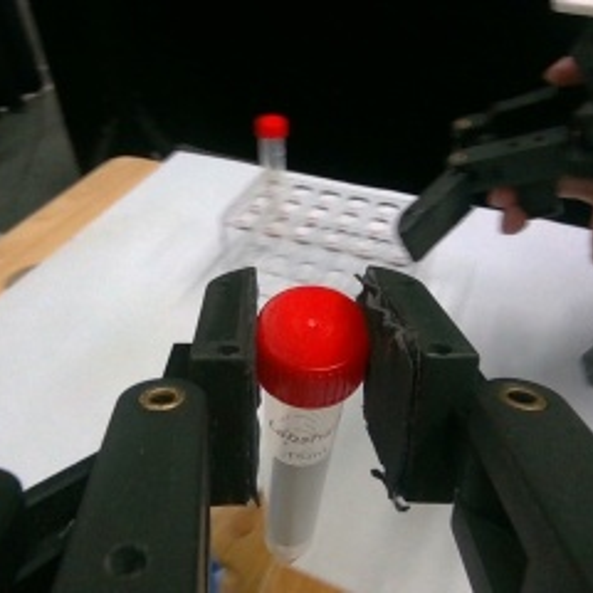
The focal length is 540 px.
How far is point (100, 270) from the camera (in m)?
0.491
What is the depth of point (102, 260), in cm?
50.2
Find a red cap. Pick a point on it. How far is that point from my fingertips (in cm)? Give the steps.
Where the fingertips would meet: at (305, 332), depth ~ 11.4 cm
Red cap: at (312, 337), depth ~ 9.0 cm
Ahead = object depth - fingertip depth = 9.0 - 11.4 = -2.4 cm
Right of the fingertips ~ -0.1 cm
Down from the fingertips ~ -0.1 cm
Distance = sqrt(ahead**2 + right**2 + down**2) = sqrt((-2.4)**2 + (-0.1)**2 + (-0.1)**2) = 2.4 cm
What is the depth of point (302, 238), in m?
0.398
